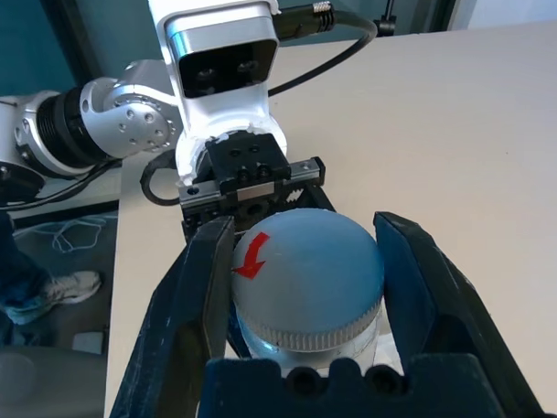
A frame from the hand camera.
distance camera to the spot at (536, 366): 28.5 cm.
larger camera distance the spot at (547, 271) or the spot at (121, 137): The spot at (547, 271).
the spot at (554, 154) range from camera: 47.4 cm.
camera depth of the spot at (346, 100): 57.8 cm.
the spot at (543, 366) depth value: 28.5 cm.
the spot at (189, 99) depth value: 17.8 cm.
